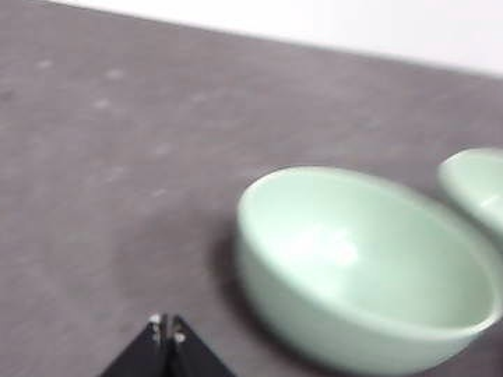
(1) In this image, how far are the gripper's fingertips from the pale green bowl at <362, 272>? Report lengths in cm. A rough figure will do. Say it as you would aloud.
Solution: Twenty-seven centimetres
